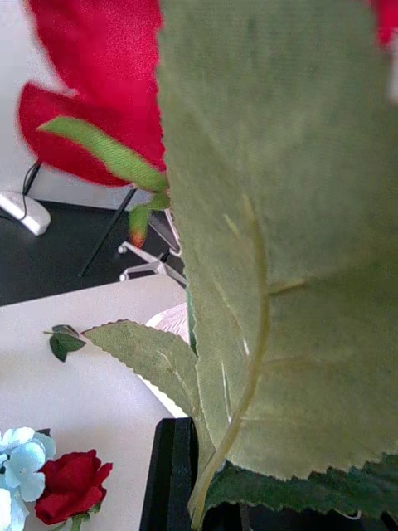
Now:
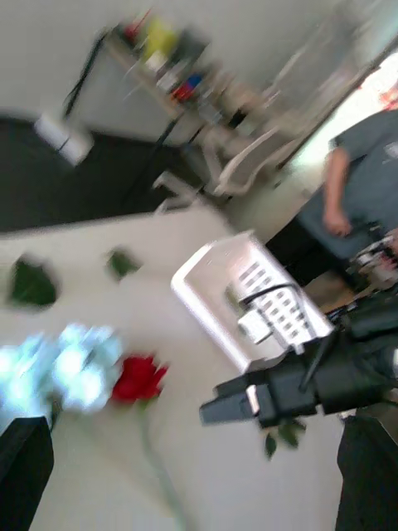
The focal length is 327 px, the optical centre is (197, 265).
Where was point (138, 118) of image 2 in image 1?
[99, 189]
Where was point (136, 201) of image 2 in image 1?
[98, 269]
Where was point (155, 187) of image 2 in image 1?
[120, 252]
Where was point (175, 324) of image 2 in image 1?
[127, 405]
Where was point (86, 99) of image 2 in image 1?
[46, 174]
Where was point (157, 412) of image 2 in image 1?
[101, 524]
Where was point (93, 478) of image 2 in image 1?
out of view
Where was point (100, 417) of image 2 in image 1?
out of view
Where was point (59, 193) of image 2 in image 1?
[15, 266]
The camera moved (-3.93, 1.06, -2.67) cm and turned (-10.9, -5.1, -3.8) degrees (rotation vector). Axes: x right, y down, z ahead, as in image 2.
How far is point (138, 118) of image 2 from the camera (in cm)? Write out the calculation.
In image 1: (99, 189)
Lens distortion: small
Without the rotation = (99, 189) rotated by (10.9, 5.1, 3.8) degrees = (132, 116)
Shift in x = 132 − 138 = -6 px, too small to triangulate
Estimated depth ≈ 275.4 cm
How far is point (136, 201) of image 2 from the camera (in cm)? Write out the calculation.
In image 1: (98, 269)
Lens distortion: small
Without the rotation = (98, 269) rotated by (10.9, 5.1, 3.8) degrees = (130, 201)
Shift in x = 130 − 136 = -6 px, too small to triangulate
Estimated depth ≈ 238.1 cm
